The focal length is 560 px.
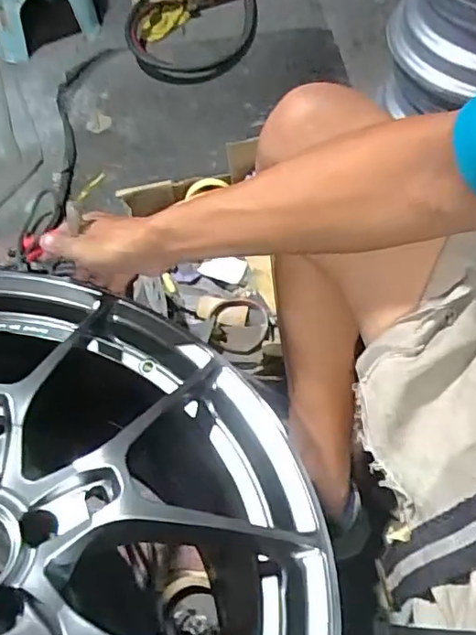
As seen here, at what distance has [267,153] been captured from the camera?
0.465m

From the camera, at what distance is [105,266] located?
49.1 cm

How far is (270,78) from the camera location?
1216 mm

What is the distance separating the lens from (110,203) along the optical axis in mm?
1000

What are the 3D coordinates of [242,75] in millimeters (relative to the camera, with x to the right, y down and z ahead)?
(9, -527, 1181)

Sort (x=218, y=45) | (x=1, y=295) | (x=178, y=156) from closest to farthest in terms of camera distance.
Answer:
1. (x=1, y=295)
2. (x=178, y=156)
3. (x=218, y=45)

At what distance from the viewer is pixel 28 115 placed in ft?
3.660

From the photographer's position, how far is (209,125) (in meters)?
1.082

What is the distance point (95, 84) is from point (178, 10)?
28.5 cm

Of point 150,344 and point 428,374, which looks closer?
point 428,374

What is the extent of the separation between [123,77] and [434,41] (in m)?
0.651

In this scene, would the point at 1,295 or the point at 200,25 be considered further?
the point at 200,25

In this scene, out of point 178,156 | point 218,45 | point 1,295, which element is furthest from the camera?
point 218,45

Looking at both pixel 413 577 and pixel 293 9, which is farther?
pixel 293 9

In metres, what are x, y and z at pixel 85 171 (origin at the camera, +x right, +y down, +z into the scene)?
(-0.283, -0.271, 1.008)

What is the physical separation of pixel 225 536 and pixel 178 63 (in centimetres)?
100.5

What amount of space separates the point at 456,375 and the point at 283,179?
193 millimetres

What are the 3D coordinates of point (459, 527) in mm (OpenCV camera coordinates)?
(138, 131, 363)

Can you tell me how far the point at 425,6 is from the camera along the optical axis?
2.806 feet

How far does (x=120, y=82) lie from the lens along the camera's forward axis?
1.169 meters

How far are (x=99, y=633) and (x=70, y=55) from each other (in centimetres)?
119.4

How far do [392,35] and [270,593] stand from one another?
2.820 ft

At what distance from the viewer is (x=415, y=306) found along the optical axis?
428 millimetres
